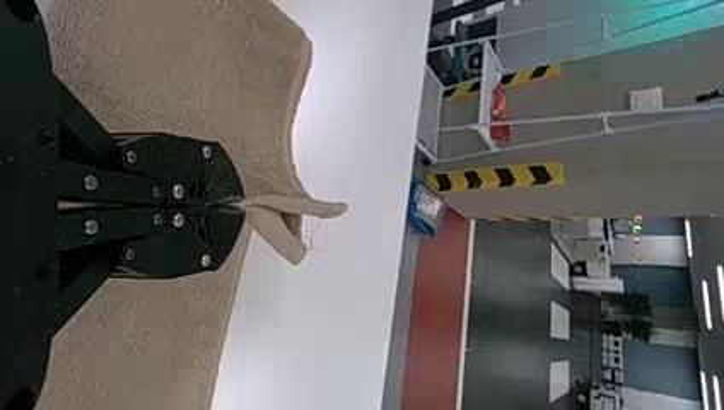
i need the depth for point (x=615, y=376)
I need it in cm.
It's 1114.9 centimeters away.
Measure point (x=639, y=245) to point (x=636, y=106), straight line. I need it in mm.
Estimated: 12525 millimeters.
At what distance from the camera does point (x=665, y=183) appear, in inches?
That's 71.7 inches.
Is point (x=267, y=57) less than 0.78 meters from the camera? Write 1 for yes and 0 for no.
1
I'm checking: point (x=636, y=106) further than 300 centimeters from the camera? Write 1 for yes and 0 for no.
0
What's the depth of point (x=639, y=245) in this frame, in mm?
Maybe 11752 millimeters.
